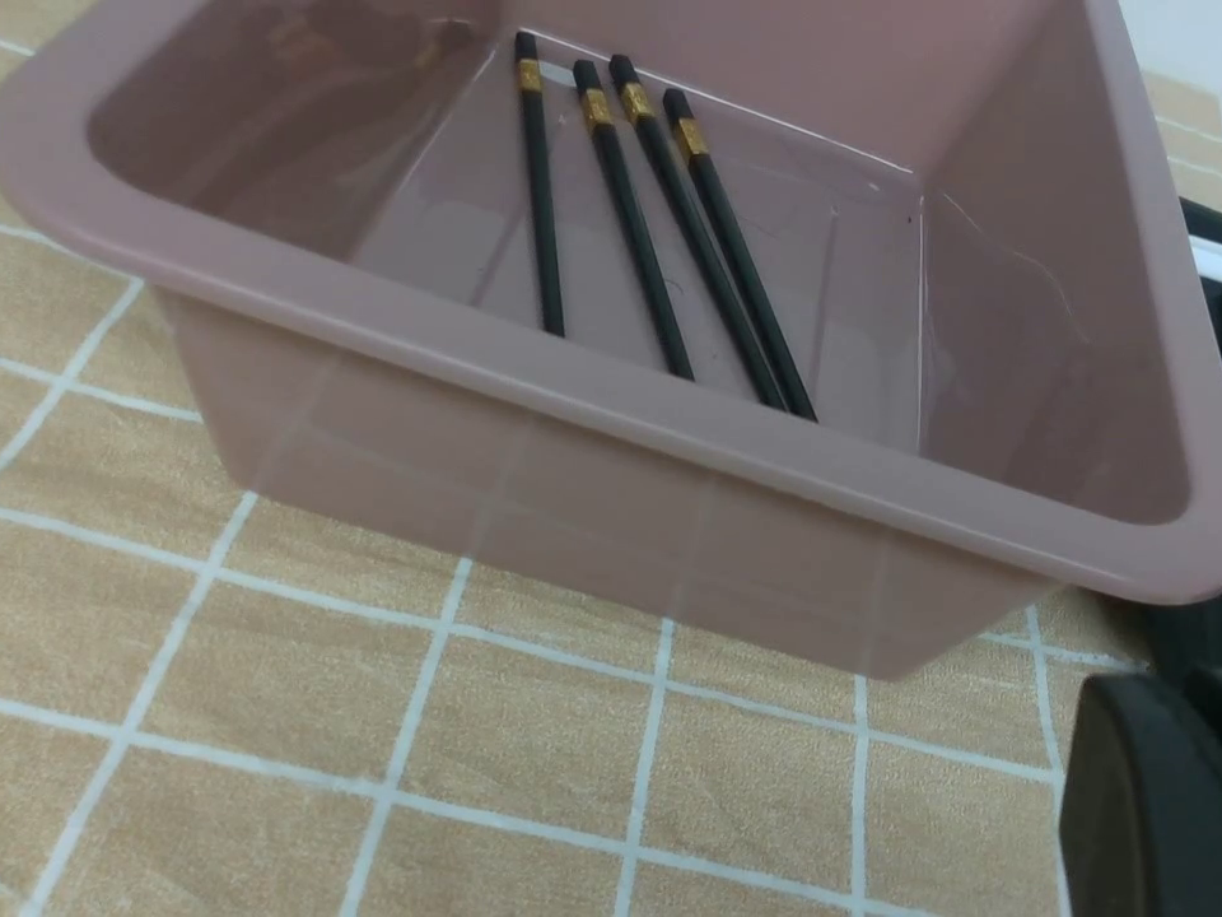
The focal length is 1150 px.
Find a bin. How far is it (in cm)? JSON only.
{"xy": [668, 427], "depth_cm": 18.3}
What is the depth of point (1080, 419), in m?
0.270
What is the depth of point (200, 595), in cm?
23.3
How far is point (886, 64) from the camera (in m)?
0.425
